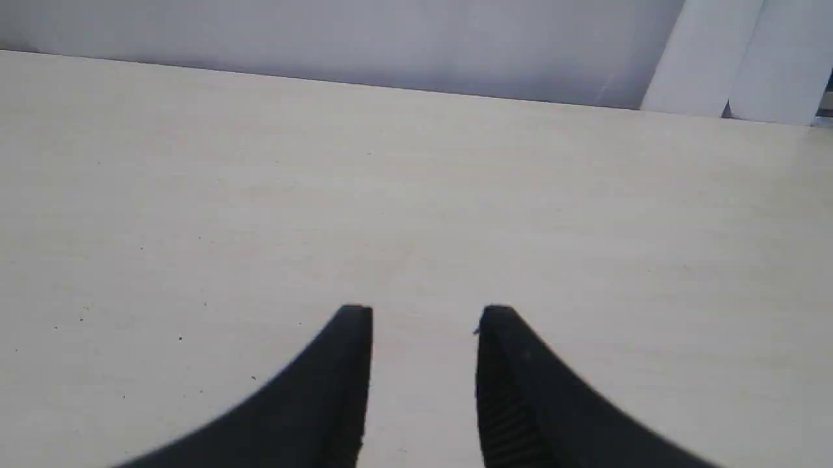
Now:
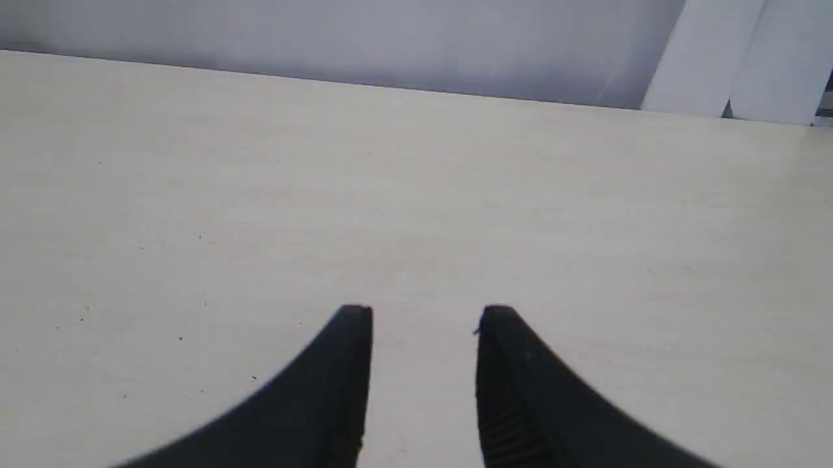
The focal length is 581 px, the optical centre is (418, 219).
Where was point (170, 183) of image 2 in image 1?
[169, 183]
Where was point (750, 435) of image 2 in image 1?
[751, 436]
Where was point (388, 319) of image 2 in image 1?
[388, 319]
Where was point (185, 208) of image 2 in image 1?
[184, 209]
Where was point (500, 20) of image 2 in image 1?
[500, 20]
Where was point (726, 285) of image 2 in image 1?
[726, 286]
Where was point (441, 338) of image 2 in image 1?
[441, 339]
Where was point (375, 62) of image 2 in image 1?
[374, 63]
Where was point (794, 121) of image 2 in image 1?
[795, 121]
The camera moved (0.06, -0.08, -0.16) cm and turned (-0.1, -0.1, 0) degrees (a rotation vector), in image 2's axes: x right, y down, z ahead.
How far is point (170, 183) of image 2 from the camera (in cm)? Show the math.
Same point in image 1: (169, 183)
Lens distortion: small
With the camera's turn undone = (169, 183) rotated by (0.1, 0.1, 0) degrees = (170, 182)
Shift in y = 182 - 183 = -1 px, too small to triangulate
Estimated depth ≈ 45.8 cm
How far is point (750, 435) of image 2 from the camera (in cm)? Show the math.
Same point in image 1: (751, 436)
Lens distortion: small
With the camera's turn undone = (751, 436) rotated by (0.1, 0.1, 0) degrees = (752, 435)
Shift in x = 752 - 750 = 2 px, too small to triangulate
Estimated depth ≈ 32.1 cm
